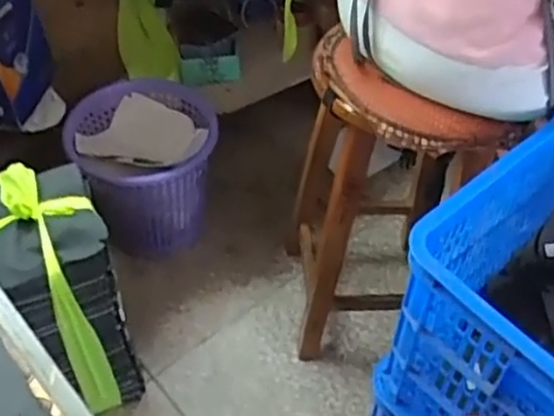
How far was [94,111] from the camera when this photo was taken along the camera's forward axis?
1.447m

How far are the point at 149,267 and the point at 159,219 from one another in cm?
17.1

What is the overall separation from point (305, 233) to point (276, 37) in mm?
660

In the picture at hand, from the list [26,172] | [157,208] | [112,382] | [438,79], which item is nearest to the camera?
[438,79]

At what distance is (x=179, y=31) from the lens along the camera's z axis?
1.676 m

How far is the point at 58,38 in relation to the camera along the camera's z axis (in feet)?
5.888

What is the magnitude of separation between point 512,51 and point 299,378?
75.9 cm

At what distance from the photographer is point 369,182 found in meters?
1.592

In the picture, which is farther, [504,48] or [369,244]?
[369,244]

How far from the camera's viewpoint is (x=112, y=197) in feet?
4.181

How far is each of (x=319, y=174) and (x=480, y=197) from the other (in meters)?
0.555

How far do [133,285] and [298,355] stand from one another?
1.310 feet

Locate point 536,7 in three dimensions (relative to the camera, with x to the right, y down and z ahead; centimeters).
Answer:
(27.3, -21.2, 71.3)

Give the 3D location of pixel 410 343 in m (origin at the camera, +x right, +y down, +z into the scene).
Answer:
(0.156, 0.158, 0.805)

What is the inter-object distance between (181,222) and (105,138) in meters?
0.264

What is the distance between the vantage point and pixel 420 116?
857 mm

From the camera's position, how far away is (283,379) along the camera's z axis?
4.229 ft

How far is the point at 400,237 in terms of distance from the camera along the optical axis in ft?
4.836

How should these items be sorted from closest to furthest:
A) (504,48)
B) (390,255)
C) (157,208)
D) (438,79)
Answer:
(504,48)
(438,79)
(157,208)
(390,255)

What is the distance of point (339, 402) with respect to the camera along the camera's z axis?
126.1 cm

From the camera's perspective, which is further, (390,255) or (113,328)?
(390,255)

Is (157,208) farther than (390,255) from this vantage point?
No

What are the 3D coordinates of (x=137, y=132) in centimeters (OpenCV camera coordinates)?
(-30.0, -16.3, 149.2)
